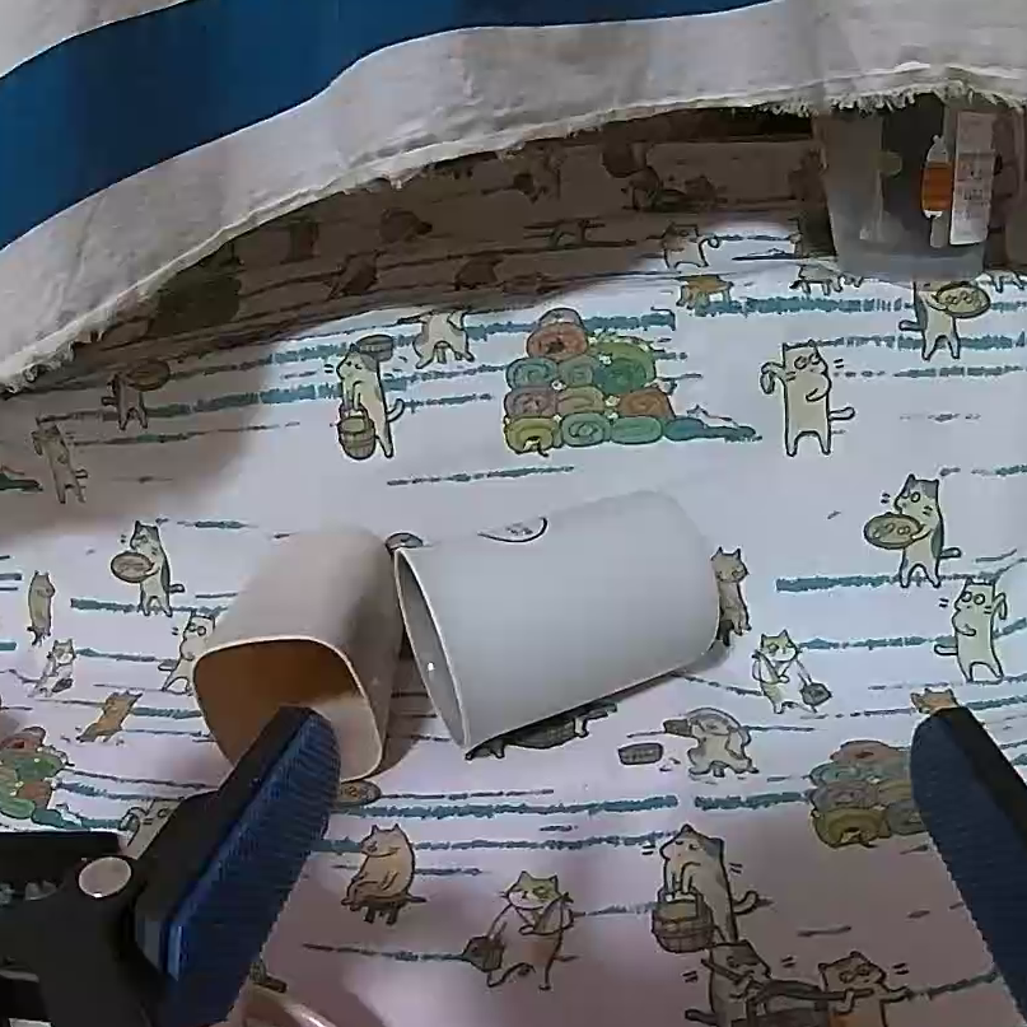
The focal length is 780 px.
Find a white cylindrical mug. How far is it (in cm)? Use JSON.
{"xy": [537, 617], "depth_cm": 27.2}
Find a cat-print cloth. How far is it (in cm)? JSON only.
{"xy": [664, 979], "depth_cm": 19.2}
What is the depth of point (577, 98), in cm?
28.0
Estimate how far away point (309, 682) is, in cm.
32.1
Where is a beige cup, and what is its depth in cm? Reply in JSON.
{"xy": [311, 635], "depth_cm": 25.6}
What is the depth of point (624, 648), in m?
0.29
